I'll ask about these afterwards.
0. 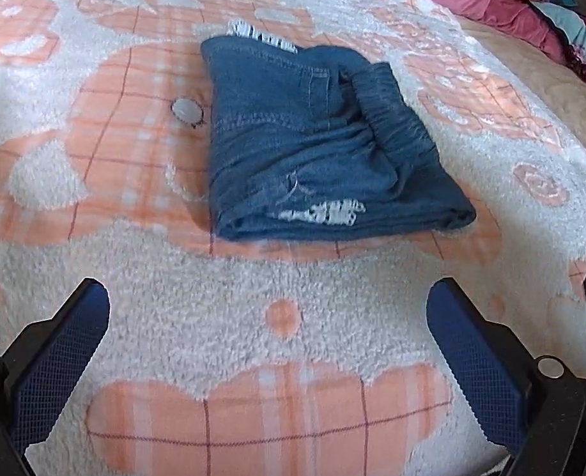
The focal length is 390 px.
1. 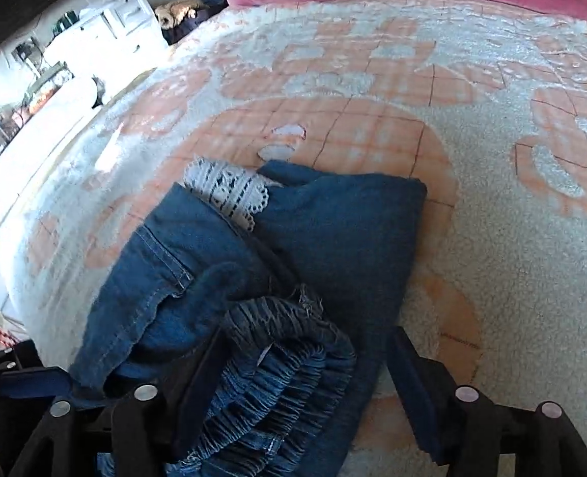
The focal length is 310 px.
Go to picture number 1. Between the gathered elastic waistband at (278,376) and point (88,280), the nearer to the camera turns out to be the gathered elastic waistband at (278,376).
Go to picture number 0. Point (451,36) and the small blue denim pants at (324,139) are 57.7 cm apart.
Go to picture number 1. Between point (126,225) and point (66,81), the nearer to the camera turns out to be point (126,225).
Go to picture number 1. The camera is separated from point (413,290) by 15.1 cm.
